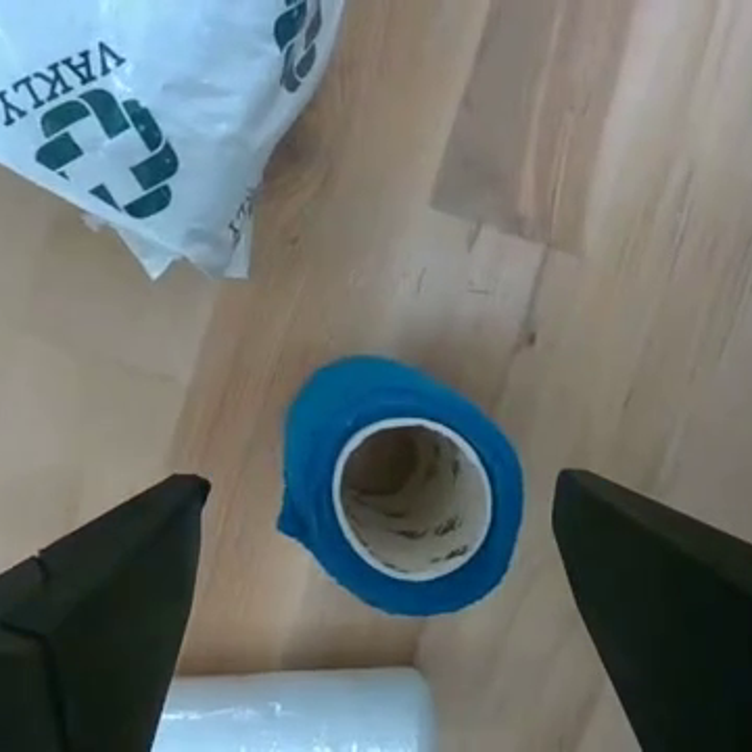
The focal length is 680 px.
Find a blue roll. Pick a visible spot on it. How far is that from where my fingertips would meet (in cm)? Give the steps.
Where the fingertips would meet: at (381, 496), depth ≈ 10.9 cm
Blue roll: at (366, 393), depth ≈ 12.7 cm
Forward = object depth - fingertip depth = 12.7 - 10.9 = 1.8 cm
Right of the fingertips ≈ -0.1 cm
Down from the fingertips ≈ -1.6 cm
Distance = √(forward² + right² + down²) = √(1.8² + (-0.1)² + (-1.6)²) = 2.4 cm
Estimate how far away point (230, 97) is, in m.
0.116
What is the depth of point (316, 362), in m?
0.171
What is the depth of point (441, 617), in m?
0.181
